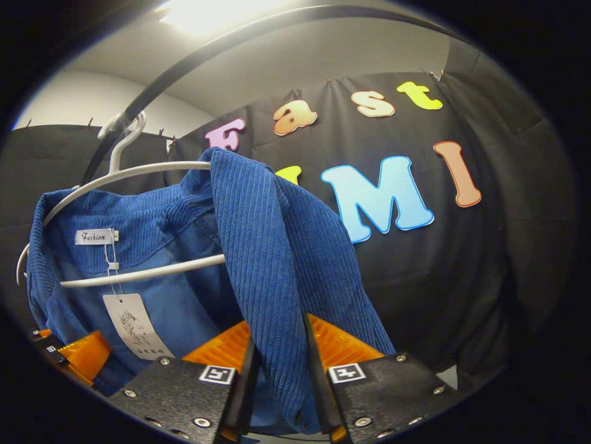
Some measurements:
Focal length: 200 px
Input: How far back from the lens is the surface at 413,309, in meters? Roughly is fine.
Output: It's 0.56 meters away.
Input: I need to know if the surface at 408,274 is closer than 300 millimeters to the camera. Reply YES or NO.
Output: NO
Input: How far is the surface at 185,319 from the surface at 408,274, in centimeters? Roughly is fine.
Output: Approximately 68 centimeters.
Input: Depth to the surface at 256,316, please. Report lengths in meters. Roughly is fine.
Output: Roughly 0.10 meters.
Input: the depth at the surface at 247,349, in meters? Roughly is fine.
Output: Somewhere near 0.08 meters.
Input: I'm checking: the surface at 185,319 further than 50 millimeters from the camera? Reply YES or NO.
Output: YES
